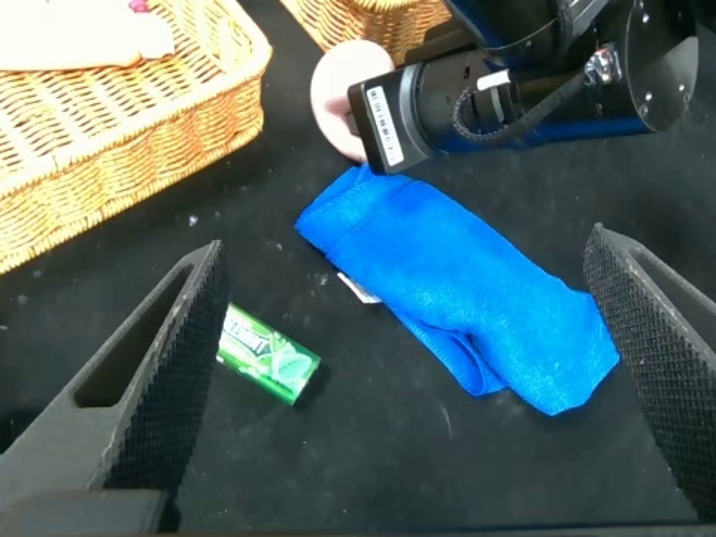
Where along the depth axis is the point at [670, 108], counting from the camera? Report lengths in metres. The camera is 0.189 metres from the point at [670, 108].
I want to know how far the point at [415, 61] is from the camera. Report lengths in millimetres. 260 millimetres from the camera.
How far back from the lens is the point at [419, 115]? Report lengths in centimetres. 25.6 centimetres.
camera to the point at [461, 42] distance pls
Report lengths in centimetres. The point at [461, 42] sits about 23.4 centimetres away.
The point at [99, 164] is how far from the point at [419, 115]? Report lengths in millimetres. It's about 174 millimetres.
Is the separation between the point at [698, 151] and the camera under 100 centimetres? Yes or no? yes
